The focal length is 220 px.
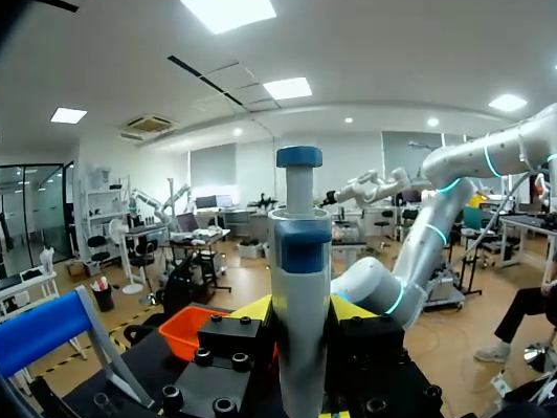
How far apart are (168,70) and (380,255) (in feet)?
13.472

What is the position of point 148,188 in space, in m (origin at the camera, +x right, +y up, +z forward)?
(-3.282, 0.535, 4.882)

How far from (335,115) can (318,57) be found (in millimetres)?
1826

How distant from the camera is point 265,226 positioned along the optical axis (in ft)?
13.416

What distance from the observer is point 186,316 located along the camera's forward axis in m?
0.551

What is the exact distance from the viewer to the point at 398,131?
442.2cm

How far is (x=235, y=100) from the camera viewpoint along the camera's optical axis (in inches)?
122.58

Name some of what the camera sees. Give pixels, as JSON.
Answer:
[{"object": "pipette", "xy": [299, 267]}]

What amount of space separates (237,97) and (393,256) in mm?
3561

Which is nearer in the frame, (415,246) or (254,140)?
(415,246)

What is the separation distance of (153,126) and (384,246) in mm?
4999

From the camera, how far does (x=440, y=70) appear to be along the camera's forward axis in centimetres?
176.3

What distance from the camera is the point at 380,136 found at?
4.564m

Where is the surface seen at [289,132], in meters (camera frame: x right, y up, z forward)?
(0.229, 1.740, 4.855)

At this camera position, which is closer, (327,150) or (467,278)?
(467,278)

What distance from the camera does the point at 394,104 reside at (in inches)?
118.12

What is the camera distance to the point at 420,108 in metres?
2.880

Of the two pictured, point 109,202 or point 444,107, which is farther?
point 109,202
